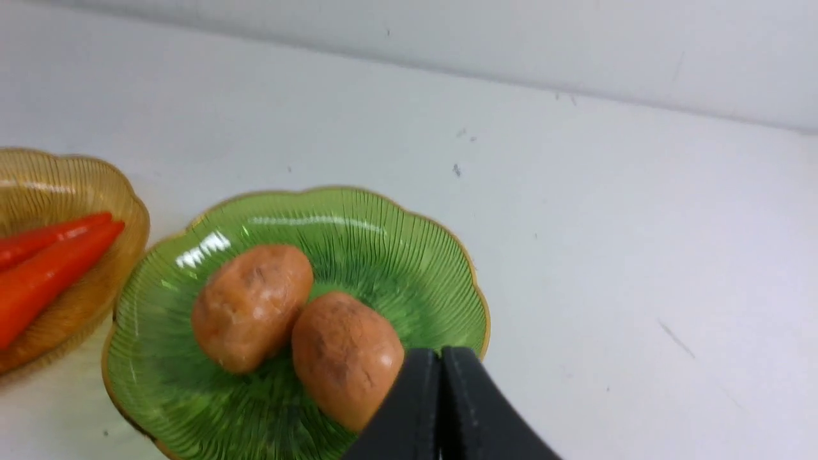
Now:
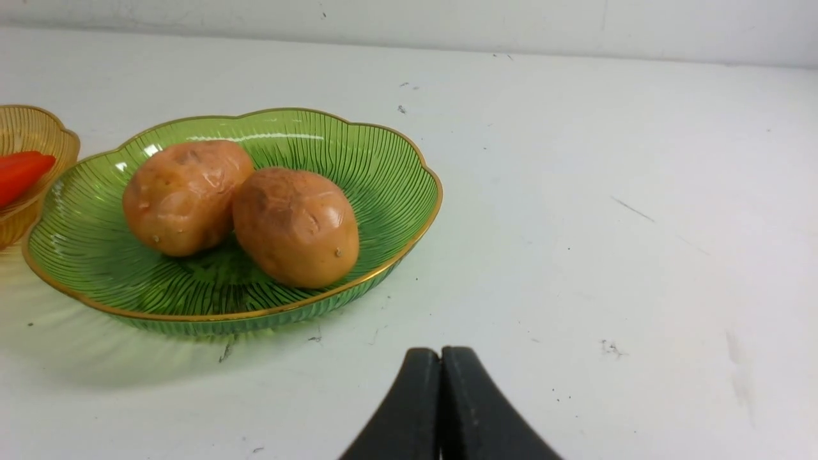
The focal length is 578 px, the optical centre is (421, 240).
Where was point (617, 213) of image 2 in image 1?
[663, 337]
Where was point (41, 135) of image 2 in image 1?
[111, 196]
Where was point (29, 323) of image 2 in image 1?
[104, 432]
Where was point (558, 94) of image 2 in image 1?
[620, 161]
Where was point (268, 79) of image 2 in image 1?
[328, 115]
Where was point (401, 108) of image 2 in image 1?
[456, 169]
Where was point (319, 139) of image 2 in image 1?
[375, 229]
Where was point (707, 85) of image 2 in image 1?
[778, 160]
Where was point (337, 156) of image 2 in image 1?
[390, 247]
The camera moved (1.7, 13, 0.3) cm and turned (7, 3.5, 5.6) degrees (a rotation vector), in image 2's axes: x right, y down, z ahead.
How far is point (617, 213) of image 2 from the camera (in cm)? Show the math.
In image 1: (663, 337)
Lens distortion: small
Corrected for the turn = (663, 337) rotated by (-7, -3.5, -5.6) degrees = (640, 385)
Shift in y = 385 - 213 = 172 px
Pixels from centre = 385 - 240 = 145 px
Depth = (focal length × move down - pixels from centre × move ahead) / shift = (578 × 13 - 145 × 0.3) / 172 = (7514 - 43.5) / 172 = 7470.5 / 172 = 43.4 cm
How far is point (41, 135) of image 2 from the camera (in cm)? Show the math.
In image 1: (111, 196)
Lens distortion: small
Corrected for the turn = (111, 196) rotated by (-7, -3.5, -5.6) degrees = (64, 300)
Shift in y = 300 - 135 = 165 px
Pixels from centre = 300 - 240 = 60 px
Depth = (focal length × move down - pixels from centre × move ahead) / shift = (578 × 13 - 60 × 0.3) / 165 = (7514 - 18) / 165 = 7496 / 165 = 45.4 cm
